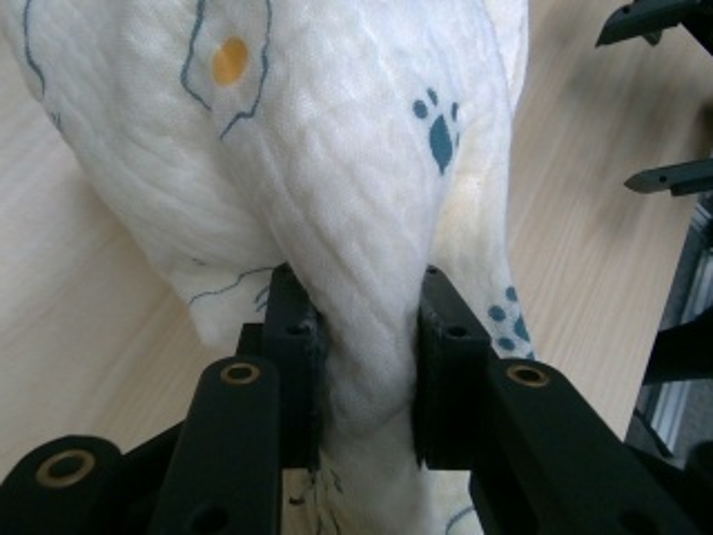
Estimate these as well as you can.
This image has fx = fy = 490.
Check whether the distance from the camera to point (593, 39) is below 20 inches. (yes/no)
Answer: yes
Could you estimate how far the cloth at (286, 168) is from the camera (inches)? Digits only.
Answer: 3.1
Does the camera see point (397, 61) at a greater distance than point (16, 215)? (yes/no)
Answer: no
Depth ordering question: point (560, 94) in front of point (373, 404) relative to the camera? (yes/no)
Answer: no
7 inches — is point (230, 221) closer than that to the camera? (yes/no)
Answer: yes
